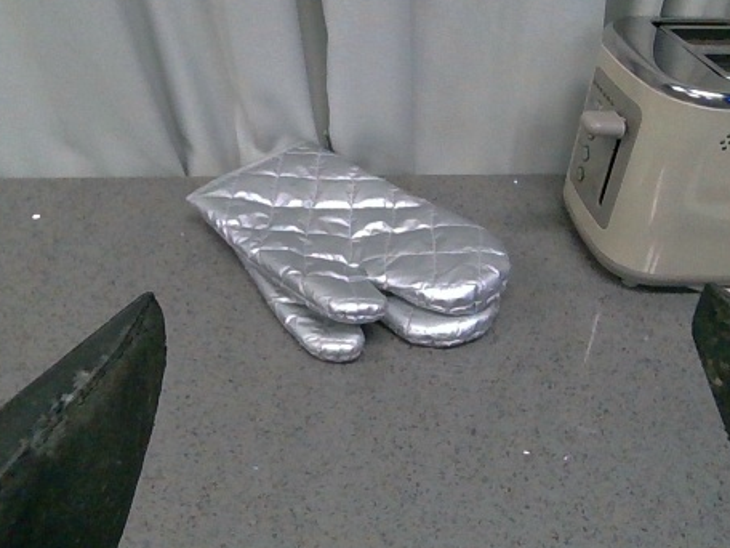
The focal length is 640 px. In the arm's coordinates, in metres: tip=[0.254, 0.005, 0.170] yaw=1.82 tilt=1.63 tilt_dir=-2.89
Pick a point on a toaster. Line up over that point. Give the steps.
Toaster: at (721, 169)
Where the gripper would land: below the picture
Gap right in the picture ≈ 0.255 m
Gap up in the picture ≈ 0.331 m
Picture right, in the arm's axes = (cos(yaw), sin(yaw)) = (cos(1.82), sin(1.82)) = (-0.247, 0.969)
Picture up, in the arm's axes = (-sin(yaw), cos(yaw)) = (-0.969, -0.247)
Move = gap right × picture right + gap up × picture up = 0.255 × (-0.247, 0.969) + 0.331 × (-0.969, -0.247) = (-0.384, 0.165) m
Target = tip + move = (0.254, 0.005) + (-0.384, 0.165) = (-0.130, 0.170) m
Length of the move = √((-0.384)² + 0.165²) = 0.418 m
Lined up before the move (within 0.02 m)? 0.418 ≥ 0.02, so no
